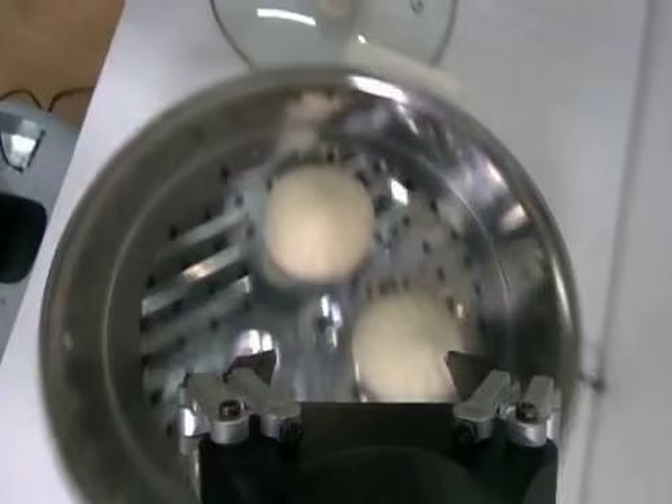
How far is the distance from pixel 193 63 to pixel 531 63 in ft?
1.317

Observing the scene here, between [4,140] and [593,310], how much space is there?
1134mm

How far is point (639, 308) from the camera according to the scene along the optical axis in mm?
447

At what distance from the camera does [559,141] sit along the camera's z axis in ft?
1.755

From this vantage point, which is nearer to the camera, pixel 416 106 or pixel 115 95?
pixel 416 106

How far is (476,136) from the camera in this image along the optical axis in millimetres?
289

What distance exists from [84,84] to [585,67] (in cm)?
111.2

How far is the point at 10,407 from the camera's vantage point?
42.6cm

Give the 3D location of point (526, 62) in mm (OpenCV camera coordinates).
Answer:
(233, -231, 543)

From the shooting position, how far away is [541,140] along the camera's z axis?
53.2cm

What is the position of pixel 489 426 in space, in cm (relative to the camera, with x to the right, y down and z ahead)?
(5.2, 5.9, 15.0)

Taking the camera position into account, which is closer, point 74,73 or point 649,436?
point 649,436

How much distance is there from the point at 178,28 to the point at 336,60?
181 mm

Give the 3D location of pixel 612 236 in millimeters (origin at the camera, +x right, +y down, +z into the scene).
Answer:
(326, -19, 521)

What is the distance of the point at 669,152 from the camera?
0.454 m

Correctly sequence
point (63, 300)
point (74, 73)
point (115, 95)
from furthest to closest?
point (74, 73) → point (115, 95) → point (63, 300)

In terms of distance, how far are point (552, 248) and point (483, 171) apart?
0.065m

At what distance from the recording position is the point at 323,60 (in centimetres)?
50.8

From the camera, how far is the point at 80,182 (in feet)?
1.537

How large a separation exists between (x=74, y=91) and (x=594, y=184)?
116.6cm

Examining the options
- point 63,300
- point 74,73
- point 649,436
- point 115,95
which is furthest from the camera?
point 74,73

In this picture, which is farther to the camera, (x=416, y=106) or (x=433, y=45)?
(x=433, y=45)

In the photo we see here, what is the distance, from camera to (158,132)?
10.73 inches
